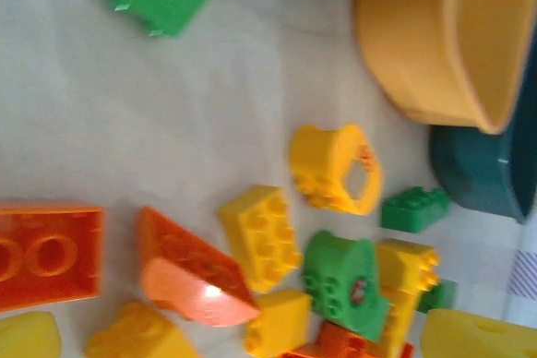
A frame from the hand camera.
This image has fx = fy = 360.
Is the gap between the fingertips and the red-orange lego at pixel (17,256) smaller than 100 mm? (Y/N)
Y
what depth is the yellow lego brick at pixel (142,355) at
A rough figure will do.
134 mm
Based on this wrist cam shot, is the yellow lego brick at pixel (142,355) left of where the TCP is now? (Y/N)
Y
How much up or down, in tool terms, separates the jaws' aim from the yellow lego brick at pixel (142,355)? A rough figure will do.
41 mm down
